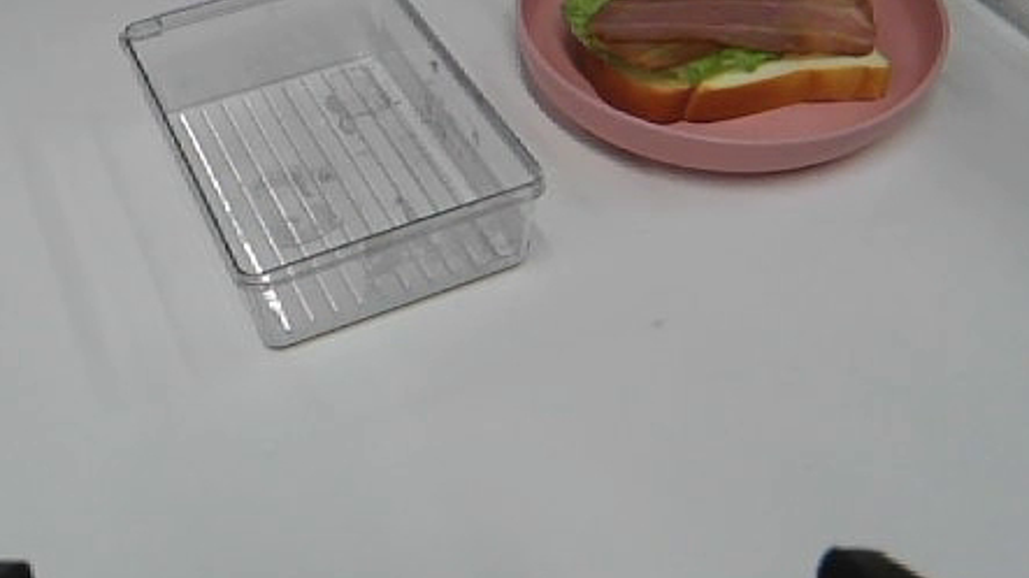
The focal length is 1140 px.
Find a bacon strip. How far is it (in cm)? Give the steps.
Position in the image: (790, 15)
Opposite edges: (600, 10), (872, 19)
Size in pixels = √((872 − 600)² + (19 − 10)²) = 272 px
Actual size ≈ 12.9 cm
Depth = focal length × actual size ÷ size in pixels = 1140 × 12.9 ÷ 272 = 54.1 cm
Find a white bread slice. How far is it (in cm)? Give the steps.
Position in the image: (786, 82)
Opposite edges: (690, 97), (888, 70)
Size in pixels = √((888 − 690)² + (97 − 70)²) = 200 px
Actual size ≈ 9.6 cm
Depth = focal length × actual size ÷ size in pixels = 1140 × 9.6 ÷ 200 = 54.7 cm
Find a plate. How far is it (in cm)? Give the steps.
Position in the image: (795, 135)
Opposite edges: (519, 34), (948, 34)
Size in pixels = 948 − 519 = 429 px
Actual size ≈ 20.5 cm
Depth = focal length × actual size ÷ size in pixels = 1140 × 20.5 ÷ 429 = 54.5 cm
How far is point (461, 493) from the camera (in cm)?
42.7
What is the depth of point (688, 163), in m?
0.53
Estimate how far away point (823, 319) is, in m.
0.48
